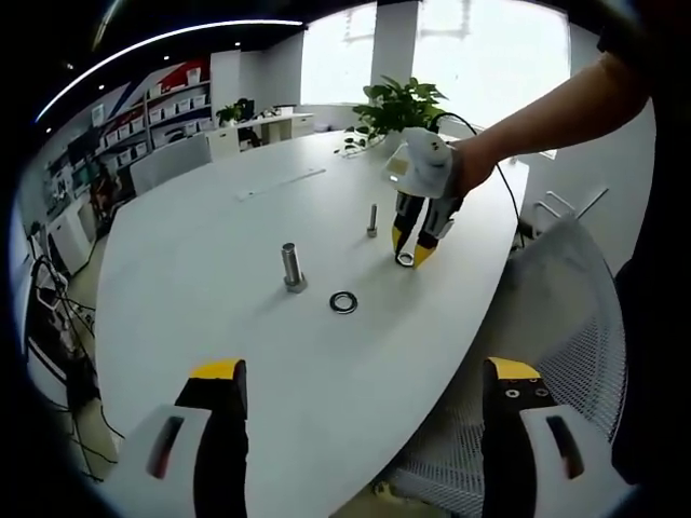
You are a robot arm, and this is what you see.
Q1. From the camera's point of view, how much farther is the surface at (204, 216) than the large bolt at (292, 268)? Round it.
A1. around 17 cm

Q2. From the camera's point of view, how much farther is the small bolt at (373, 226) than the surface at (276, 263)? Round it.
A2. around 5 cm

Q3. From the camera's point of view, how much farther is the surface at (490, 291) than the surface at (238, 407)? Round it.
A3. around 24 cm

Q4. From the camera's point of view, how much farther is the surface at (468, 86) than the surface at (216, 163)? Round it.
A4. around 84 cm

